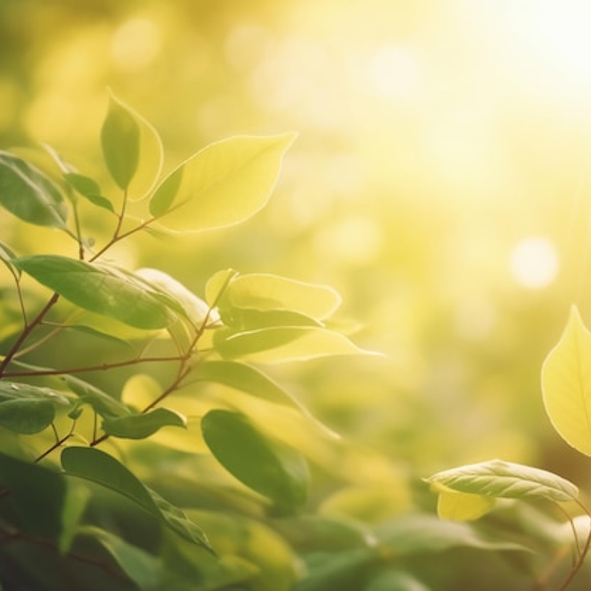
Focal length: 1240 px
the depth at the green leaf at pixel 101,289?

Its depth is about 38.0 centimeters.

how long is the green leaf at pixel 101,289

I'd say 5.1 centimeters.

